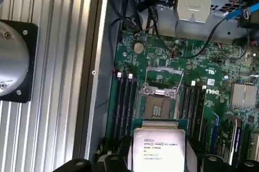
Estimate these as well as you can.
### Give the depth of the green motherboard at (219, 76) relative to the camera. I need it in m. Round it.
0.37

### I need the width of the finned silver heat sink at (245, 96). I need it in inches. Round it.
2

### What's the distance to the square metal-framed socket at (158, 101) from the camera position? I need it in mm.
366

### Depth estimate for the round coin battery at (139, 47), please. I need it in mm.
363

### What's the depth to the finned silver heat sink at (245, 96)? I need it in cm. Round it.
36

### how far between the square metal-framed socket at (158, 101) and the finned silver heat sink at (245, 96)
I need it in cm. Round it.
16

